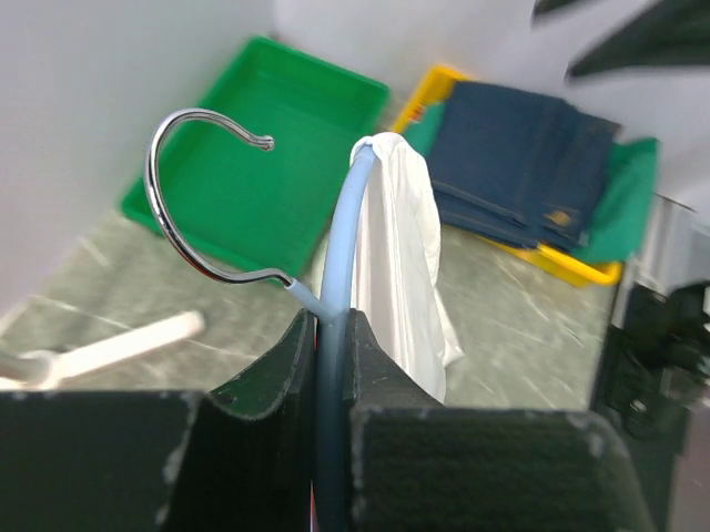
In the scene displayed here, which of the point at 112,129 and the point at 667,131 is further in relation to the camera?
the point at 667,131

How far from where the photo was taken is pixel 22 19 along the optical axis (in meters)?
0.401

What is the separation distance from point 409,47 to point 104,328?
62.5 centimetres

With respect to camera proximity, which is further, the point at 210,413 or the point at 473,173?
the point at 473,173

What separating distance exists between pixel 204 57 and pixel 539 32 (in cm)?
48.9

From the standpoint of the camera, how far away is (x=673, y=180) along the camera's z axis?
700 mm

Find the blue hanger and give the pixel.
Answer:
[340, 243]

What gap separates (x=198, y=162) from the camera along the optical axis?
651 millimetres

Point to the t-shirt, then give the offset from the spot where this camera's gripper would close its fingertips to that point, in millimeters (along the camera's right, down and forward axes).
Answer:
(404,254), offset (31, -25, 65)

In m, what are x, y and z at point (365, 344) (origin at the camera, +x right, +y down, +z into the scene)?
(0.003, 0.019, 0.109)

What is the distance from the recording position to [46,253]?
54.8cm

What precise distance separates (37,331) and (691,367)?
0.799 m

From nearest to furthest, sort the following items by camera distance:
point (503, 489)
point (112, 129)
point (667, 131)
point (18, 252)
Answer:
point (503, 489) < point (18, 252) < point (112, 129) < point (667, 131)

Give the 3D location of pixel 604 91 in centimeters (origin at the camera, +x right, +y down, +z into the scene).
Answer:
(37.0, -26.2, 63.4)

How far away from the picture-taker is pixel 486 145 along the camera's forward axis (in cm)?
63.5

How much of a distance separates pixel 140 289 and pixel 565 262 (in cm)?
56.9

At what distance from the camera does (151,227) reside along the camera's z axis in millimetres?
544

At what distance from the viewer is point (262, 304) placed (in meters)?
0.578

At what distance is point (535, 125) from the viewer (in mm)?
652
